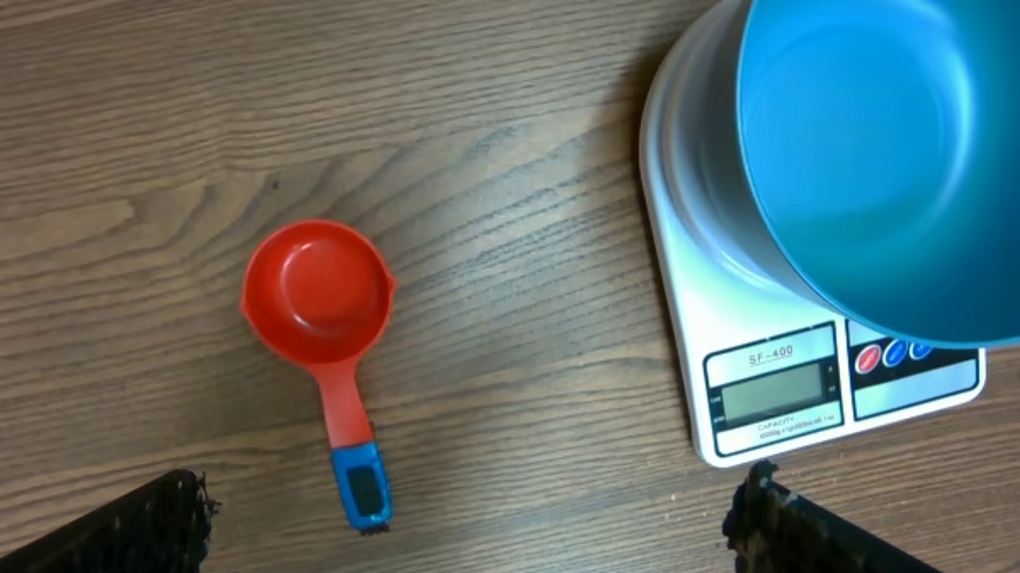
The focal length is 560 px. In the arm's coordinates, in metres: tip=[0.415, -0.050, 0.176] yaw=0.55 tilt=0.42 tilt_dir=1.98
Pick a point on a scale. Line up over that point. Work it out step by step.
Scale: pixel (799, 380)
Where the gripper would land: (452, 358)
Error right in the picture ≈ 0.170 m
Error up in the picture ≈ -0.007 m
Picture right, in the arm's axes = (cos(yaw), sin(yaw)) = (cos(0.55), sin(0.55)) = (0.853, 0.523)
Picture up, in the arm's axes = (-sin(yaw), cos(yaw)) = (-0.523, 0.853)
Move = error right × picture right + error up × picture up = 0.170 × (0.853, 0.523) + (-0.007) × (-0.523, 0.853) = (0.149, 0.083) m
New position = tip + move = (0.415, -0.050) + (0.149, 0.083) = (0.564, 0.033) m
Distance to move = √(0.149² + 0.083²) = 0.171 m
Already lined up (within 0.02 m)? 0.171 ≥ 0.02, so no
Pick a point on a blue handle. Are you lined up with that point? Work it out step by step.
Blue handle: pixel (357, 459)
Where the gripper would land: (452, 358)
Error right in the picture ≈ -0.043 m
Error up in the picture ≈ -0.045 m
Picture right, in the arm's axes = (cos(yaw), sin(yaw)) = (cos(0.55), sin(0.55)) = (0.853, 0.523)
Picture up, in the arm's axes = (-sin(yaw), cos(yaw)) = (-0.523, 0.853)
Move = error right × picture right + error up × picture up = -0.043 × (0.853, 0.523) + (-0.045) × (-0.523, 0.853) = (-0.013, -0.061) m
New position = tip + move = (0.415, -0.050) + (-0.013, -0.061) = (0.402, -0.111) m
Distance to move = √((-0.013)² + (-0.061)²) = 0.062 m
Lined up (within 0.02 m)? 0.062 ≥ 0.02, so no
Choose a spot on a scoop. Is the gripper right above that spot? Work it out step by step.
Scoop: pixel (318, 289)
Where the gripper would land: (452, 358)
Error right in the picture ≈ -0.063 m
Error up in the picture ≈ 0.033 m
Picture right, in the arm's axes = (cos(yaw), sin(yaw)) = (cos(0.55), sin(0.55)) = (0.853, 0.523)
Picture up, in the arm's axes = (-sin(yaw), cos(yaw)) = (-0.523, 0.853)
Move = error right × picture right + error up × picture up = -0.063 × (0.853, 0.523) + 0.033 × (-0.523, 0.853) = (-0.071, -0.005) m
New position = tip + move = (0.415, -0.050) + (-0.071, -0.005) = (0.344, -0.055) m
Distance to move = √((-0.071)² + (-0.005)²) = 0.071 m
Lined up (within 0.02 m)? 0.071 ≥ 0.02, so no
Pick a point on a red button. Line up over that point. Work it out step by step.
Red button: pixel (867, 363)
Where the gripper would land: (452, 358)
Error right in the picture ≈ 0.205 m
Error up in the picture ≈ 0.001 m
Picture right, in the arm's axes = (cos(yaw), sin(yaw)) = (cos(0.55), sin(0.55)) = (0.853, 0.523)
Picture up, in the arm's axes = (-sin(yaw), cos(yaw)) = (-0.523, 0.853)
Move = error right × picture right + error up × picture up = 0.205 × (0.853, 0.523) + 0.001 × (-0.523, 0.853) = (0.174, 0.108) m
New position = tip + move = (0.415, -0.050) + (0.174, 0.108) = (0.589, 0.058) m
Distance to move = √(0.174² + 0.108²) = 0.205 m
Already lined up (within 0.02 m)? 0.205 ≥ 0.02, so no
